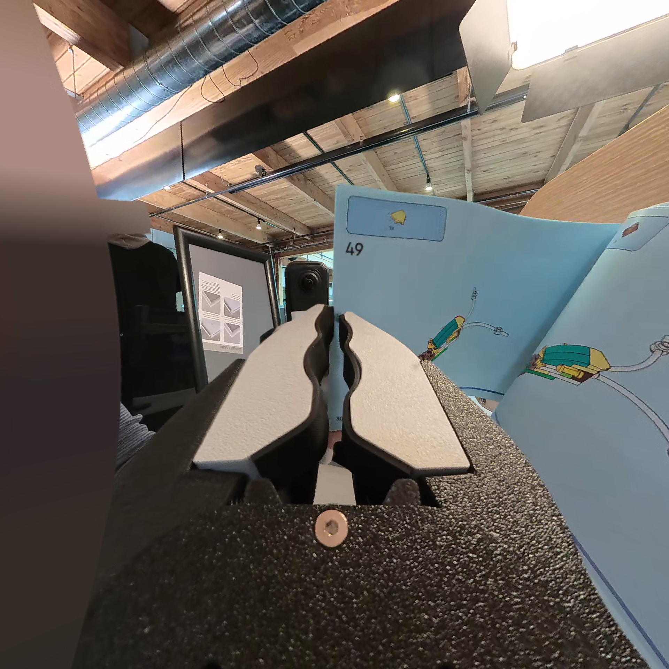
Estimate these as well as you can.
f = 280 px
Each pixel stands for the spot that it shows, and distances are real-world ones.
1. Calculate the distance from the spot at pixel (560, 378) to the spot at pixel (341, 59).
246.1 cm
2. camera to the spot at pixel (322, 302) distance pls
29.1 cm
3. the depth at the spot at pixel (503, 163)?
438.5 cm
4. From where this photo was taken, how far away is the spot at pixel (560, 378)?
13.8 cm
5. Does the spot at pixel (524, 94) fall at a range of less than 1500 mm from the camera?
No
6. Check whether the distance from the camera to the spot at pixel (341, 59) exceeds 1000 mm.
Yes
